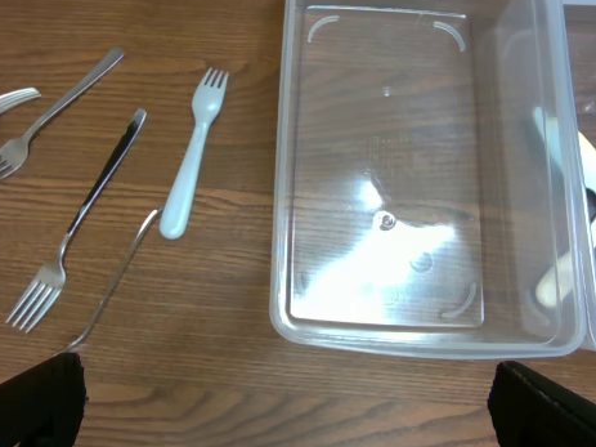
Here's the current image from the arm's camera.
> Identify the one closer to the camera: the spot at pixel (542, 433) or the spot at pixel (368, 65).
The spot at pixel (542, 433).
> Identify the one closer to the camera: the spot at pixel (142, 44) or the spot at pixel (375, 381).
The spot at pixel (375, 381).
> Identify the one closer to the camera: the spot at pixel (45, 320) or the spot at pixel (128, 81).
The spot at pixel (45, 320).
> Distance of the spot at pixel (542, 27) from the lens? Roughly is fine.
30 centimetres.
> What is the true 3D distance from the spot at pixel (128, 81) to the spot at pixel (542, 433)? Roughly is fine.
39 centimetres.
